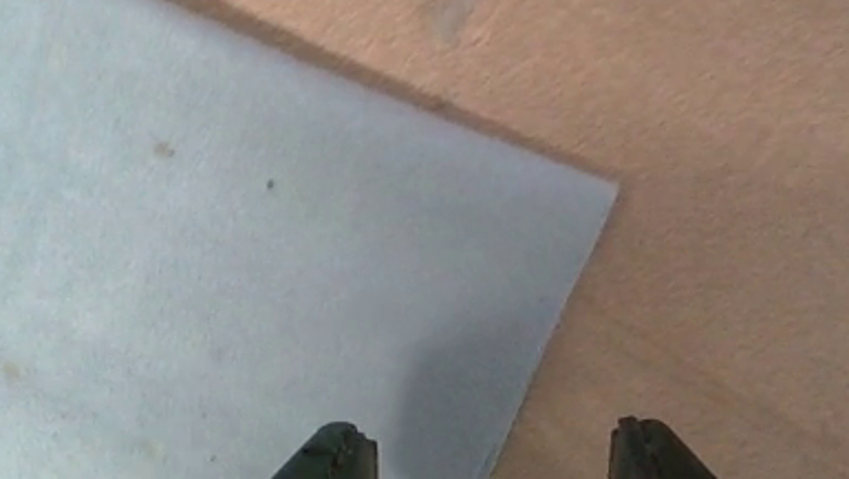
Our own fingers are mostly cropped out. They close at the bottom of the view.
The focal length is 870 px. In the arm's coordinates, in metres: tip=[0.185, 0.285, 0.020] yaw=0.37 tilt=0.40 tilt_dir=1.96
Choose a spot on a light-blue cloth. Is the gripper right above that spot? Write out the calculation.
Light-blue cloth: at (109, 246)
Where the gripper would land: (497, 435)
Error right in the image ≈ -0.048 m
Error up in the image ≈ 0.023 m
Image right, in the arm's axes = (cos(yaw), sin(yaw)) = (cos(0.37), sin(0.37)) = (0.932, 0.362)
Image up, in the arm's axes = (-sin(yaw), cos(yaw)) = (-0.362, 0.932)
Move = error right × image right + error up × image up = -0.048 × (0.932, 0.362) + 0.023 × (-0.362, 0.932) = (-0.053, 0.004) m
Target = tip + move = (0.185, 0.285) + (-0.053, 0.004) = (0.132, 0.289) m
Distance to move = √((-0.053)² + 0.004²) = 0.053 m
Lined up (within 0.02 m)? 0.053 ≥ 0.02, so no
